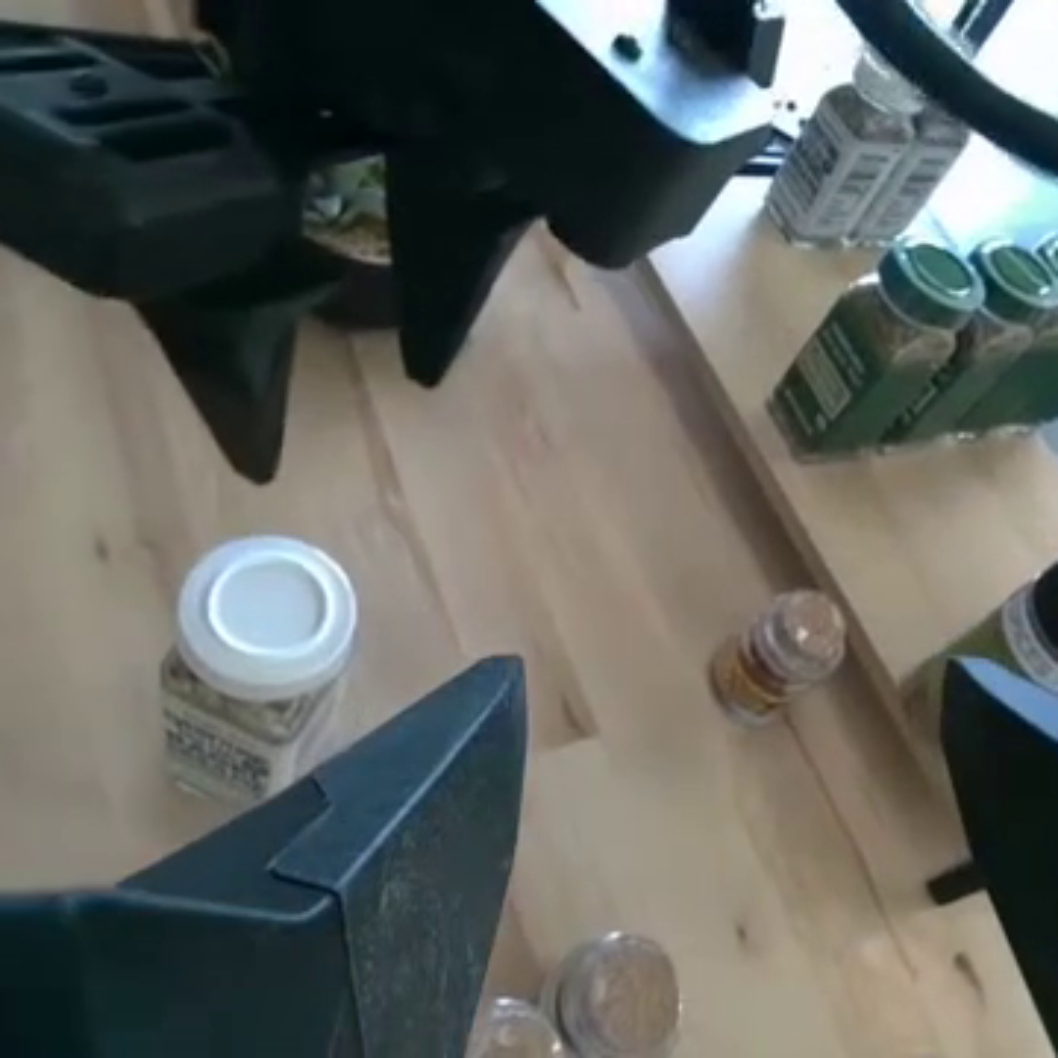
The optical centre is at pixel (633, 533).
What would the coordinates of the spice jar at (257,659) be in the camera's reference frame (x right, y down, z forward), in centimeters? -9.9, 3.2, 24.1
